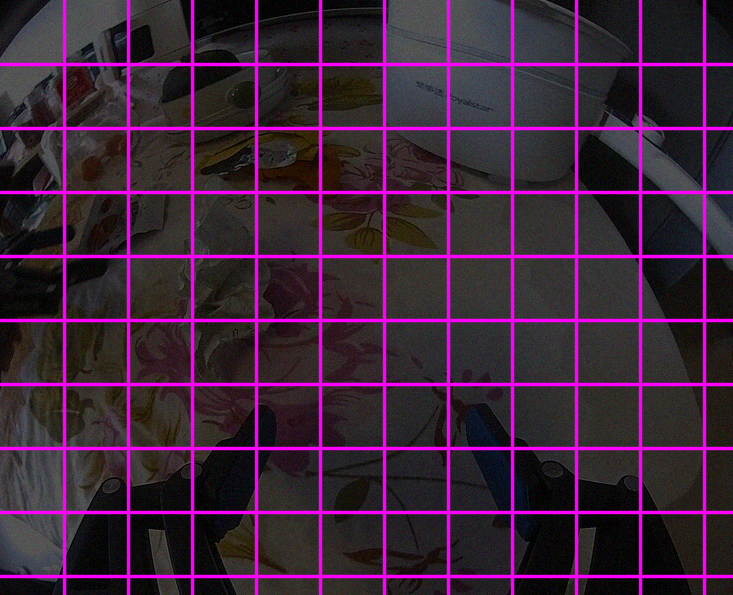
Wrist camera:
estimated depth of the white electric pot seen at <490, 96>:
7 inches
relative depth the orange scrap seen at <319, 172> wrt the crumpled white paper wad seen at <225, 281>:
3 inches
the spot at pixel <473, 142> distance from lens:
9 inches
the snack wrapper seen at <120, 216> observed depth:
9 inches
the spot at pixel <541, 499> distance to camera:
2 inches
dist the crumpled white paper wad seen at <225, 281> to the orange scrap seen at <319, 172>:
5 inches
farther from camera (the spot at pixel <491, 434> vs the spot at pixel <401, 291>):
the spot at pixel <401, 291>
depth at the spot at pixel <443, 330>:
7 inches
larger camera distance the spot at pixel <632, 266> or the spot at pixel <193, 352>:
the spot at pixel <632, 266>
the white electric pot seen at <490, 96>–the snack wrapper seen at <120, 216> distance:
14 inches
